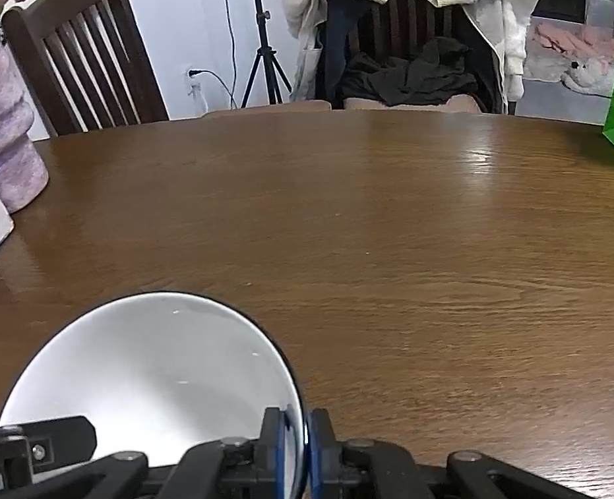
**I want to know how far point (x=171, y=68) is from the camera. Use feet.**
4.8 feet, roughly.

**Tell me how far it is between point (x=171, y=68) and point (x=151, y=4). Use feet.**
Straight line: 0.8 feet.

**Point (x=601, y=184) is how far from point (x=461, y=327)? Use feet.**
approx 1.0 feet

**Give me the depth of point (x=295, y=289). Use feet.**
I'd estimate 1.5 feet.

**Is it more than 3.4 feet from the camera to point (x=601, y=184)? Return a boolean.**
false

